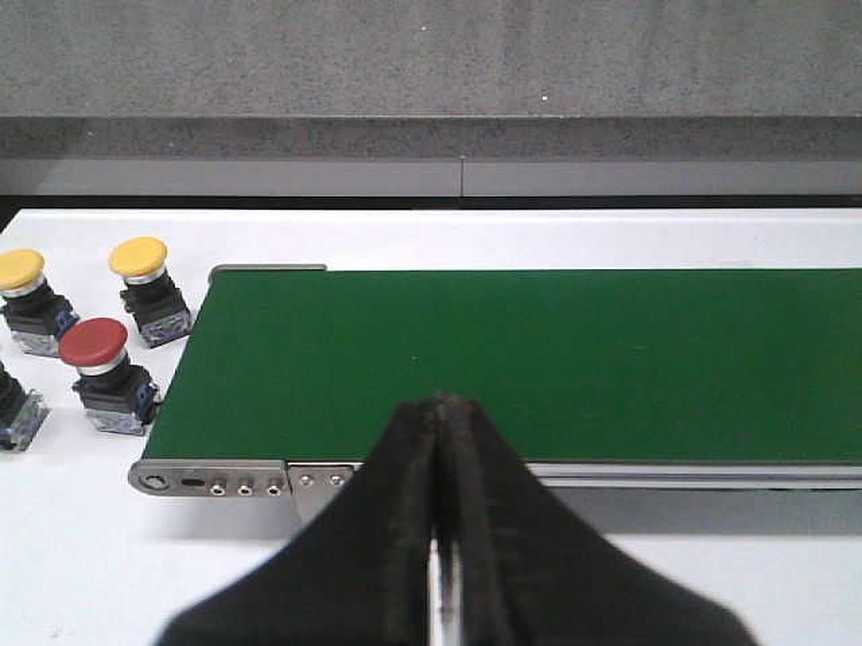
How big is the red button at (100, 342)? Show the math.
Actual span ≈ 3.7 cm
Edge pixels: (59, 342), (124, 342)
Apparent span = 124 − 59 = 65 px
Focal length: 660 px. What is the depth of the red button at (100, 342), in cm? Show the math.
Depth = focal length × actual span ÷ apparent span = 660 × 3.7 ÷ 65 = 37.6 cm
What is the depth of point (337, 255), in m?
0.57
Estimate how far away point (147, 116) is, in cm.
55.3
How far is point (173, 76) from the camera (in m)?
0.61
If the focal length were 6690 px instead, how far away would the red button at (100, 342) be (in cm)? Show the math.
Depth = focal length × actual span ÷ apparent span = 6690 × 3.7 ÷ 65 = 380.8 cm
